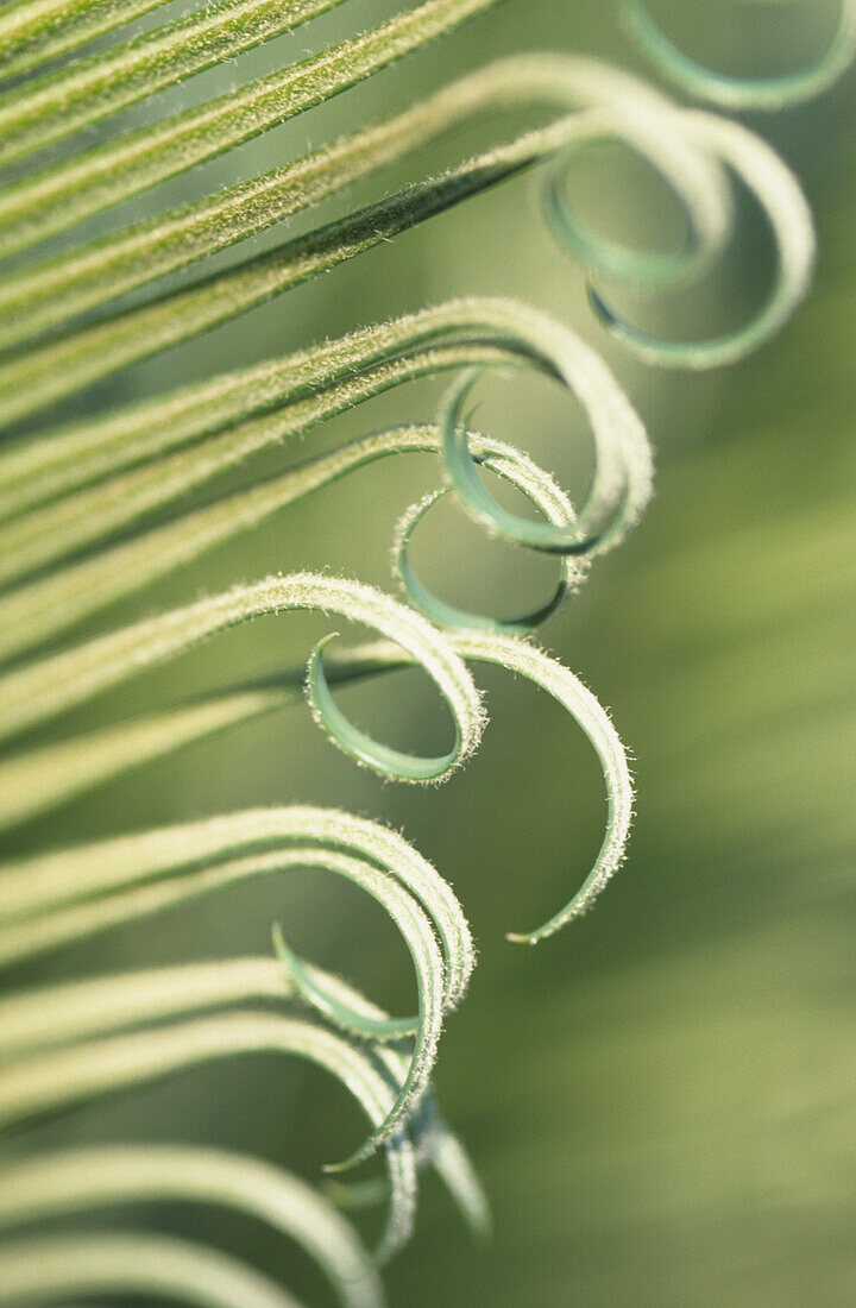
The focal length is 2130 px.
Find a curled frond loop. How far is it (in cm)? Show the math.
Pixel: (595, 734)
Endpoints: (532, 645), (605, 884)
Size in pixels = √((605 - 532)² + (884 - 645)²) = 250 px
True size ≈ 1.5 cm
Distance = focal length × true size / size in pixels = 2130 × 1.5 / 250 = 12.8 cm
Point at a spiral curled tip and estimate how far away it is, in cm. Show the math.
Pixel: (787, 253)
Endpoints: (693, 369), (776, 155)
Size in pixels = √((776 - 693)² + (369 - 155)²) = 230 px
True size ≈ 1.4 cm
Distance = focal length × true size / size in pixels = 2130 × 1.4 / 230 = 13.0 cm
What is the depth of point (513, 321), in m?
0.126
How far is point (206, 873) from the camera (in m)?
0.152
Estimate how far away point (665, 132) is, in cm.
12.5
